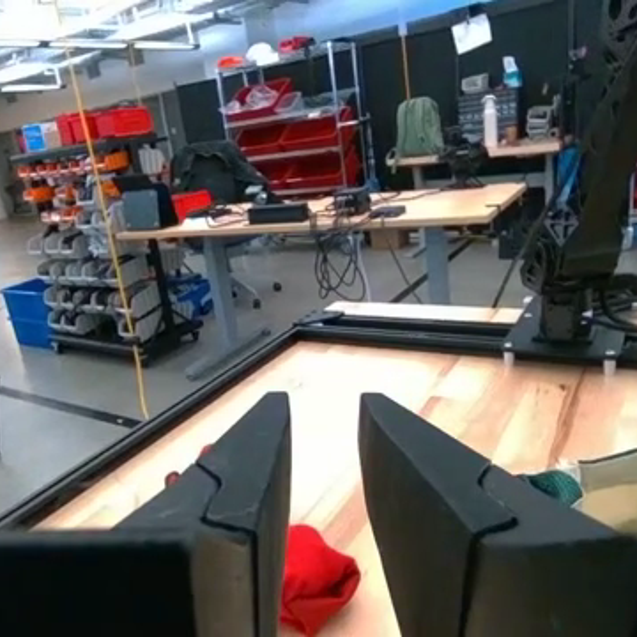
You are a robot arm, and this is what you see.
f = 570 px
Along the approach direction, how far is the red glove near (319, 575) past the fingertips in cm? Roughly is fine. Leave out the unit.
19

